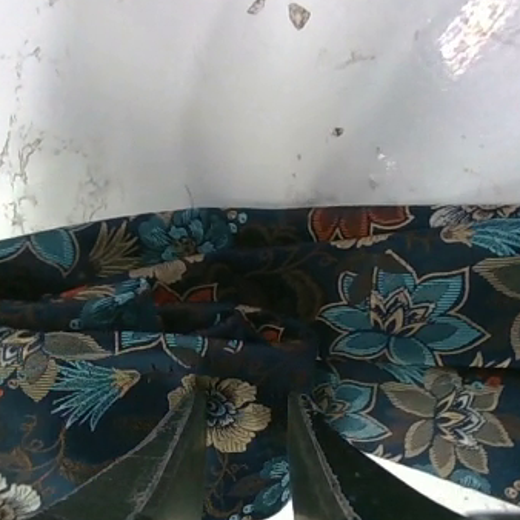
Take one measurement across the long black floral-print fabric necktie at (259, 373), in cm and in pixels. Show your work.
True size ≈ 8.0 cm
Edges: (255, 210), (264, 515)
Size in the image = sqrt((264 - 255)^2 + (515 - 210)^2) = 305 px
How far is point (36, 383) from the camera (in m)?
0.137
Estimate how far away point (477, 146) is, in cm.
12.7
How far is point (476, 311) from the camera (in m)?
0.129
